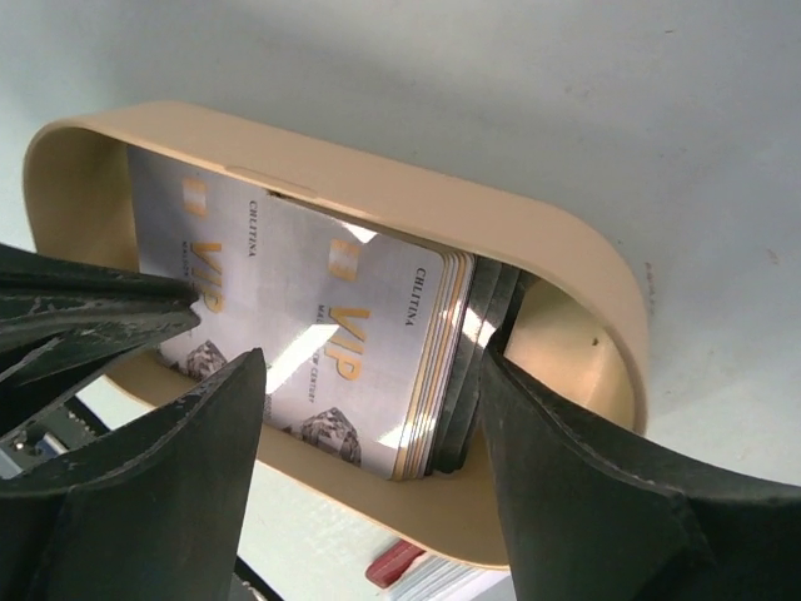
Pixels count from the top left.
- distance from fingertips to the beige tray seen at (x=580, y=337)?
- 2.3 inches
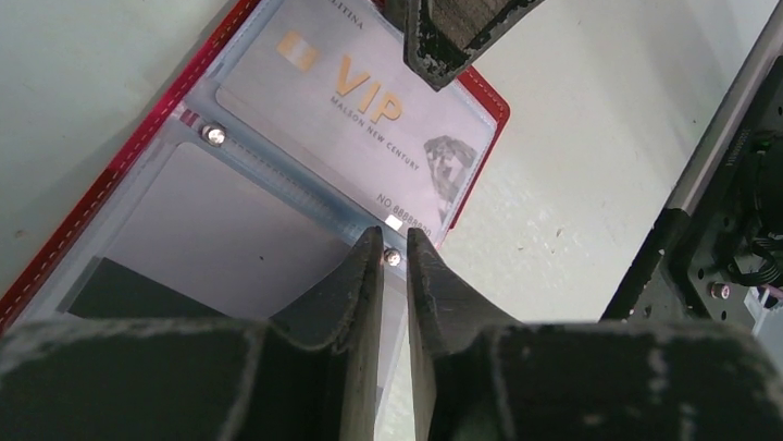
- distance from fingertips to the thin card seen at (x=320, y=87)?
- 2.0 inches
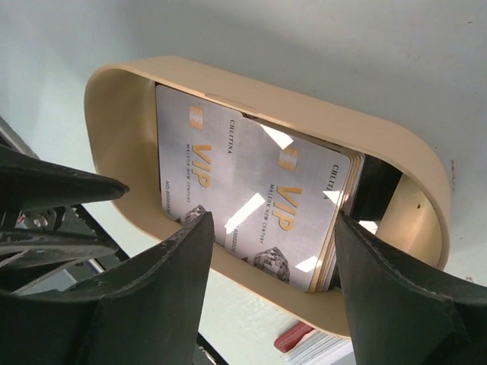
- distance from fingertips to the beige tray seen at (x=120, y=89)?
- 4.6 inches
